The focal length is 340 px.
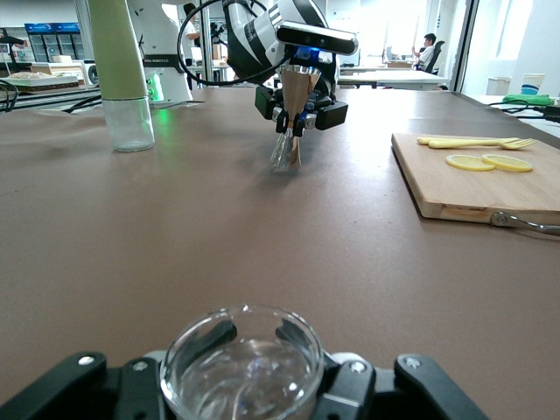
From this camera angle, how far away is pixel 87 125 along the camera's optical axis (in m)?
0.740

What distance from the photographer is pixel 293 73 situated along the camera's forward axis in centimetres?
39.5

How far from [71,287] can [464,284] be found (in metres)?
0.267

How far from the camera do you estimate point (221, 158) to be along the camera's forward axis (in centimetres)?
51.2

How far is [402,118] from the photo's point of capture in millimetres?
835

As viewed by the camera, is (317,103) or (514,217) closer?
(514,217)

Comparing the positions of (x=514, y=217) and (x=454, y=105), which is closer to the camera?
(x=514, y=217)

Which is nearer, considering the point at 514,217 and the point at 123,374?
the point at 123,374

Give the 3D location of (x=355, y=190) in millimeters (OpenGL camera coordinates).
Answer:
(85, 25, -391)

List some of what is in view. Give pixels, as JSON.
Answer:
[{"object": "small clear glass", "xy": [243, 364]}]

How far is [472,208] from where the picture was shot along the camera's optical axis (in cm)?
30.9

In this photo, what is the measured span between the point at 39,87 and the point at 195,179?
65.00 inches

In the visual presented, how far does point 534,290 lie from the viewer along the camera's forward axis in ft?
0.732

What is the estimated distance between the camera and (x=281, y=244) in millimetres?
280

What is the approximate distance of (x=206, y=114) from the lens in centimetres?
91.7

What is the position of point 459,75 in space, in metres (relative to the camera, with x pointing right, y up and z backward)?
(0.755, 0.578, -1.427)

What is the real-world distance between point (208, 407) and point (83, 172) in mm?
442

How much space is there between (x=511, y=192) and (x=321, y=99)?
0.884 ft
